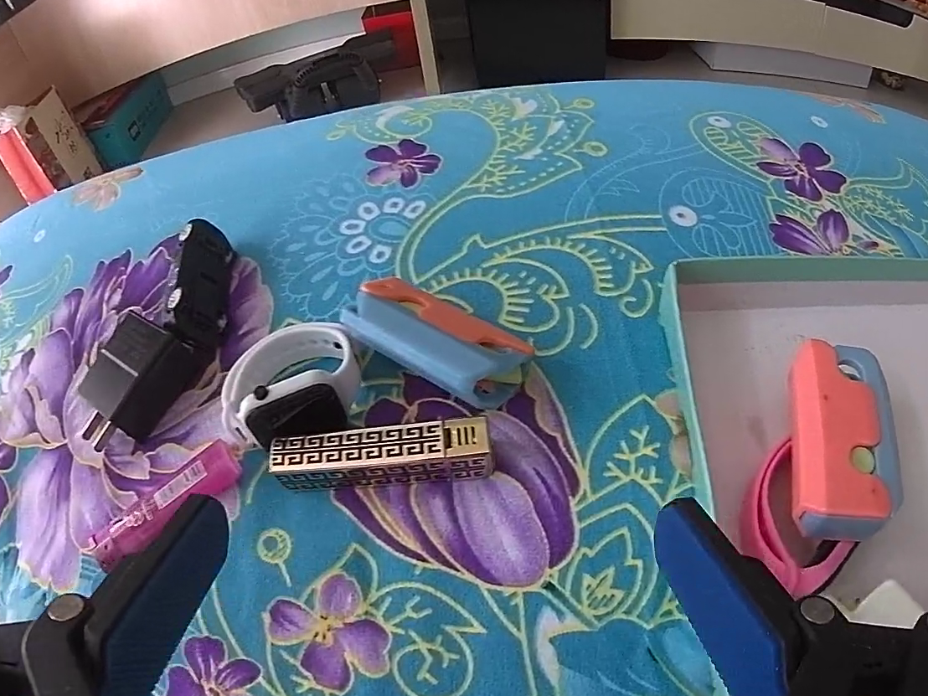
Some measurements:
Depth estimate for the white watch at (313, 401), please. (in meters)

0.186 m

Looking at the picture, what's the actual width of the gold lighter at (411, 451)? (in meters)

0.022 m

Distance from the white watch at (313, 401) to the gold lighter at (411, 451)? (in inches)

1.6 in

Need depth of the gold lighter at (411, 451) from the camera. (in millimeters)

175 mm

